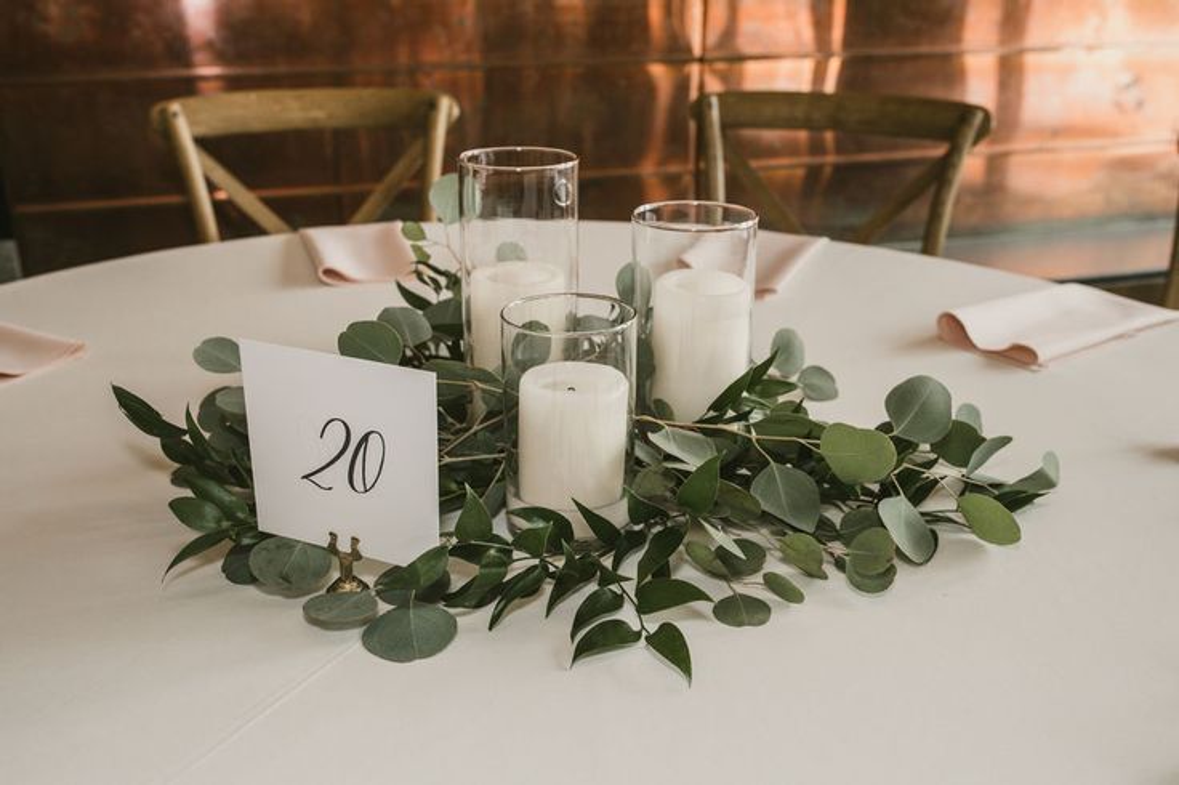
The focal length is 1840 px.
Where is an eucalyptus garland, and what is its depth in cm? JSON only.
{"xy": [678, 526], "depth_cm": 124.8}
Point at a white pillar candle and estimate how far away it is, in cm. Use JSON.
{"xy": [572, 436], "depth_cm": 123.1}
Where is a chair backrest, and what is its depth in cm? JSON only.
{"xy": [301, 117], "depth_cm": 243.2}
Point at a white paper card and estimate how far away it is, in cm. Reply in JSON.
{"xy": [343, 449], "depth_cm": 121.7}
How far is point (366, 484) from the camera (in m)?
1.215
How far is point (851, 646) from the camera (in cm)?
117.6
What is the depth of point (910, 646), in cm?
117.6
